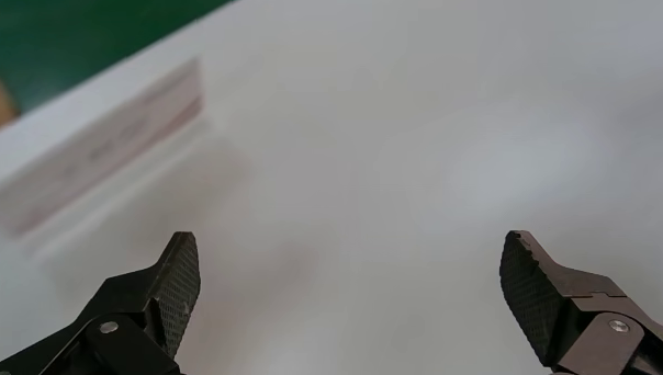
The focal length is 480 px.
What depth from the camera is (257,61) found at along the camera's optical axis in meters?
0.499

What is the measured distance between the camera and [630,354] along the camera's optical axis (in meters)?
0.095

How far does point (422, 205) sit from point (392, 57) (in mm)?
170

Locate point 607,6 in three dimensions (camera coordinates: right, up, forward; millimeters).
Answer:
(337, 222, 611)

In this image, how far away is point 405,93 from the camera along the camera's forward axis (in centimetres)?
51.6

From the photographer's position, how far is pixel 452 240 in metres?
0.461

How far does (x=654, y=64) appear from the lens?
0.592 m

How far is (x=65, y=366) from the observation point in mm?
96

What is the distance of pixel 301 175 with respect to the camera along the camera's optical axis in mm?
462

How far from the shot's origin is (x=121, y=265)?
0.407 m

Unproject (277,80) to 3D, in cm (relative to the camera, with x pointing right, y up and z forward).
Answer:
(-5.6, 10.9, 49.5)

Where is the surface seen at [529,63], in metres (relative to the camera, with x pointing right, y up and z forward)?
(0.223, 0.140, 0.559)

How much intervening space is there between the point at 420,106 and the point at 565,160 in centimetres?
16.5

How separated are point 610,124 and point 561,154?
79mm

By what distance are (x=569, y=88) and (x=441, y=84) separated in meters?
0.152

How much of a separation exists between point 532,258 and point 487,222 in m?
0.354

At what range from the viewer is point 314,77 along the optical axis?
1.654ft

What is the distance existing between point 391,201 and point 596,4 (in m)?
0.383
